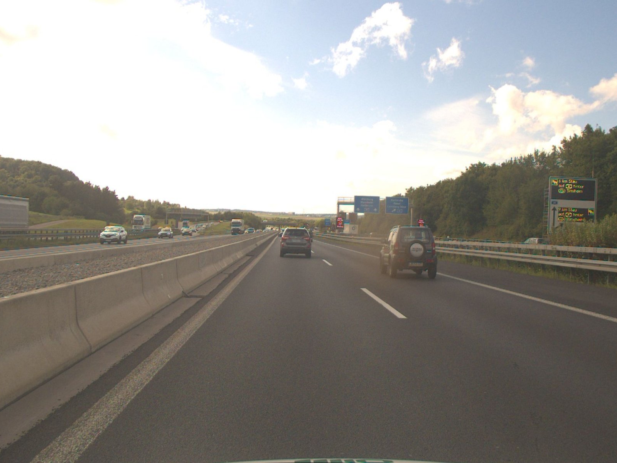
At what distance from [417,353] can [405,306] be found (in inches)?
204

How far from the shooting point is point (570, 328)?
33.1 ft

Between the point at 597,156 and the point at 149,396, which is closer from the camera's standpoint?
the point at 149,396

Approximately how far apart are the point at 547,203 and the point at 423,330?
58.6 m

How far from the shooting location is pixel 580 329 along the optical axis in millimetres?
10102

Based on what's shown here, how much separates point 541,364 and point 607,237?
1524 centimetres

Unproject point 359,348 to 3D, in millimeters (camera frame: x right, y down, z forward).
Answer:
(682, 1486, 8268)

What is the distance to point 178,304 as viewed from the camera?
13.2 meters

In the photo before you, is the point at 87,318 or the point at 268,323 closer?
the point at 87,318

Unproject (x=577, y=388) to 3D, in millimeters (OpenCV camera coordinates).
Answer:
(2692, 1501, 6242)

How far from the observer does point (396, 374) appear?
687 cm

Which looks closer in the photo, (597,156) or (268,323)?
(268,323)

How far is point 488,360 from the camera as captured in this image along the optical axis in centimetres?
754

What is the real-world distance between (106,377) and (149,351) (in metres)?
1.31

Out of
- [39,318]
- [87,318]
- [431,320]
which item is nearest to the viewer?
[39,318]

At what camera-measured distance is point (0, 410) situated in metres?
5.28

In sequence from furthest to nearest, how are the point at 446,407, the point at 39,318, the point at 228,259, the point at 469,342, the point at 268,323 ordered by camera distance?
the point at 228,259
the point at 268,323
the point at 469,342
the point at 39,318
the point at 446,407

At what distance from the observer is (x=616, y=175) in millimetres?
65310

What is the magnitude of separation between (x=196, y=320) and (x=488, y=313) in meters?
5.60

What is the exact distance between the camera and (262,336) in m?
9.37

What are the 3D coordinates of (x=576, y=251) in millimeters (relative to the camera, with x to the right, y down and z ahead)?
(9623, 694, 22343)

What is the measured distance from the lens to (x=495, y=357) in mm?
7779

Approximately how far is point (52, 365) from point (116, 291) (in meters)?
2.95
